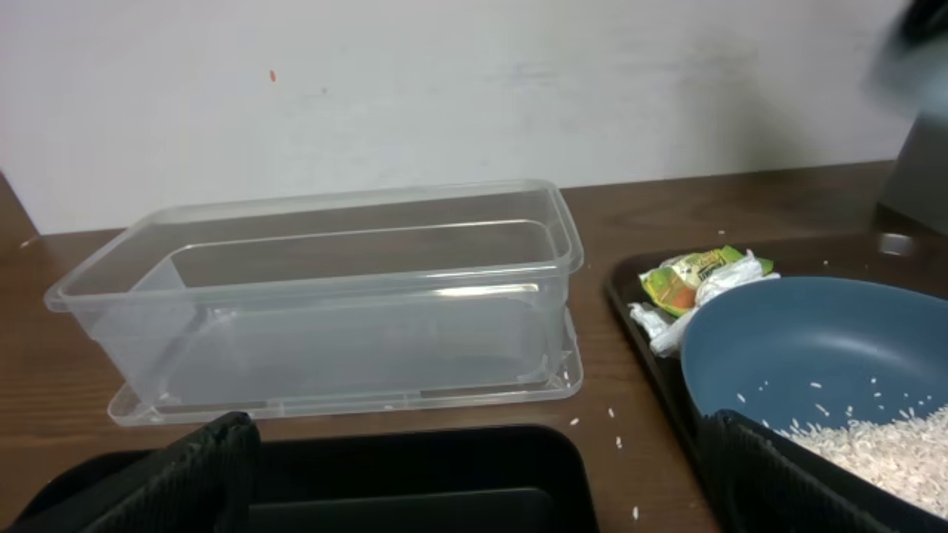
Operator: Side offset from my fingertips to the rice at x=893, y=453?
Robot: 22.3 centimetres to the right
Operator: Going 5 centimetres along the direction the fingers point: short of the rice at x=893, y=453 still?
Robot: yes
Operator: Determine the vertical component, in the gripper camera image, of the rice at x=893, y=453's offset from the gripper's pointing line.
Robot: 12.9 centimetres down
